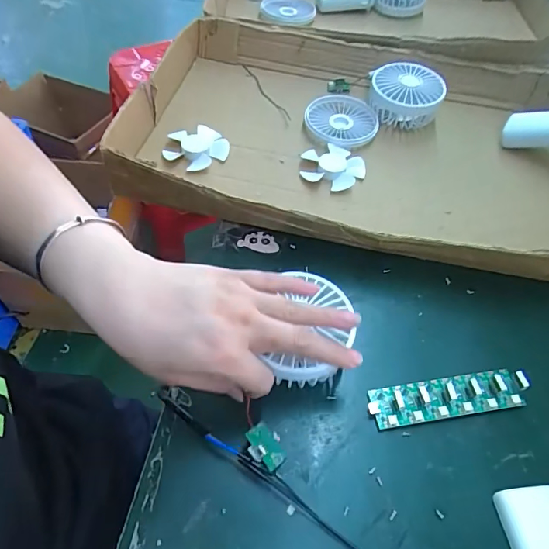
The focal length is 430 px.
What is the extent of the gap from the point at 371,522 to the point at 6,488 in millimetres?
217

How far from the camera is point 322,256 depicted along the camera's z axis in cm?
41.8

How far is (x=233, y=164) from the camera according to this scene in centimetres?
48.5

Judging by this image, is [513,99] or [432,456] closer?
[432,456]

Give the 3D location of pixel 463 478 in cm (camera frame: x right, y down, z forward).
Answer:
(13.3, 14.4, 30.5)

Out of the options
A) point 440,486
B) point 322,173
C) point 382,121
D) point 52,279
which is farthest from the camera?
point 382,121

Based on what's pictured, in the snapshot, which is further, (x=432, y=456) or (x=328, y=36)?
(x=328, y=36)

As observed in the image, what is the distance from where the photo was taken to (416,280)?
405 mm

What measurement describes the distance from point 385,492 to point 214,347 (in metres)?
0.158

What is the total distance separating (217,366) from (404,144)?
396 millimetres

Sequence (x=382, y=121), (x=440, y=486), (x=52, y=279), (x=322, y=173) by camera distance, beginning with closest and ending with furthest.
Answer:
(x=52, y=279) → (x=440, y=486) → (x=322, y=173) → (x=382, y=121)

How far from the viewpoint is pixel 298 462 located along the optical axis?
0.307 metres

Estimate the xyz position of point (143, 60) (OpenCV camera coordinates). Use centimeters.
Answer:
(-31.5, -51.2, 103.9)

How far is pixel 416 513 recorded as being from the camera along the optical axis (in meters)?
0.291

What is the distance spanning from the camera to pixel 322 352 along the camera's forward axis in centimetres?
28.8

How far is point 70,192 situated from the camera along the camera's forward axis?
1.024 feet

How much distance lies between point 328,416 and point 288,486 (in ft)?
0.189

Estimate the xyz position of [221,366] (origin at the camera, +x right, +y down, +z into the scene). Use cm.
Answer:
(-3.3, 5.6, 26.6)

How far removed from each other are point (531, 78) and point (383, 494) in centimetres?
52.9

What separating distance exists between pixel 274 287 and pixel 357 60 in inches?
16.26

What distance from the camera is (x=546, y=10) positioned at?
0.699 m

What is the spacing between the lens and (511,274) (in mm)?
399
